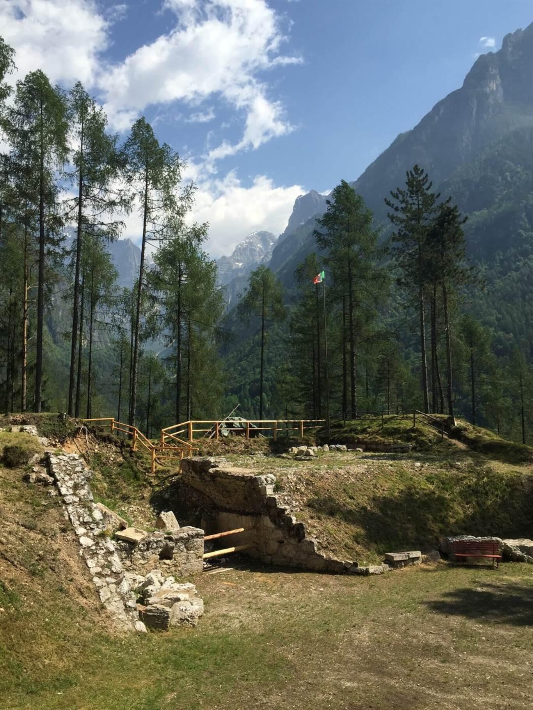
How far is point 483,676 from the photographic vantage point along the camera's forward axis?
758cm

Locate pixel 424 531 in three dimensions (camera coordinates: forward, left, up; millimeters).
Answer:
(16953, -5662, -6311)

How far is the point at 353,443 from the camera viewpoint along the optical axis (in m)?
26.4

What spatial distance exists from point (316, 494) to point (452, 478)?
21.9 feet

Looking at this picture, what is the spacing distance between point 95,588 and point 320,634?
4.59 meters

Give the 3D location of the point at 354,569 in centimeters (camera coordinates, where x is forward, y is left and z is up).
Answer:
(1422, -264, -644)

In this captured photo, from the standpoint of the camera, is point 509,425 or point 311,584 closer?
point 311,584

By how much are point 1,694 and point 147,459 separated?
47.8ft

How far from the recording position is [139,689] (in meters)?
7.01

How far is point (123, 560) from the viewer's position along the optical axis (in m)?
12.3

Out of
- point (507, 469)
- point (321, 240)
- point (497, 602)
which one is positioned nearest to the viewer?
point (497, 602)

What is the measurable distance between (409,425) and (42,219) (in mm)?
21507

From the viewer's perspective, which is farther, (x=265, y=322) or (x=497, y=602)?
(x=265, y=322)

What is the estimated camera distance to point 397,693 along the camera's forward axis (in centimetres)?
707

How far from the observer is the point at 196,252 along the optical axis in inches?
1171

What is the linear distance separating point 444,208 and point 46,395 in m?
30.7

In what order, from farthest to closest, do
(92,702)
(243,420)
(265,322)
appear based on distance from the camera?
1. (265,322)
2. (243,420)
3. (92,702)

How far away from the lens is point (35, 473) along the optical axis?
11.4 meters

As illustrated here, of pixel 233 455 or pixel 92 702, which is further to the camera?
pixel 233 455

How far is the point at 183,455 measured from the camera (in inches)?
858

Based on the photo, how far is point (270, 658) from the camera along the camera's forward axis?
27.8ft

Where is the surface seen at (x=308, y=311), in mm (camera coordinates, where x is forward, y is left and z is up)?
(37469, -3286, 3456)

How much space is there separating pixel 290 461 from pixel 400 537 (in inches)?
238
